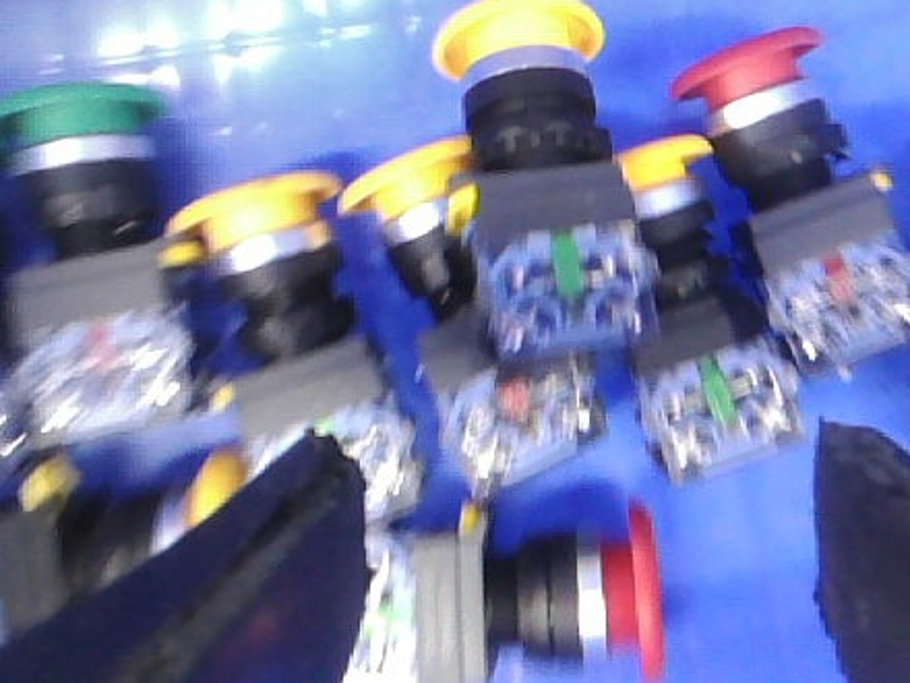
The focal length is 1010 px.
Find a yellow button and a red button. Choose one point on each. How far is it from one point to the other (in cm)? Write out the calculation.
Yellow button: pixel (507, 21), depth ~ 21.7 cm
Red button: pixel (751, 65), depth ~ 23.4 cm
Difference in the image plane ~ 5.5 cm
Depth difference = 23.4 - 21.7 = 1.7 cm
Straight-line distance = sqrt(difference in the image plane**2 + depth difference**2) = sqrt(5.5**2 + 1.7**2) = 5.8 cm
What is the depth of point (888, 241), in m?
0.232
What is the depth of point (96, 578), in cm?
21.8
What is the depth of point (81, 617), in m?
0.075
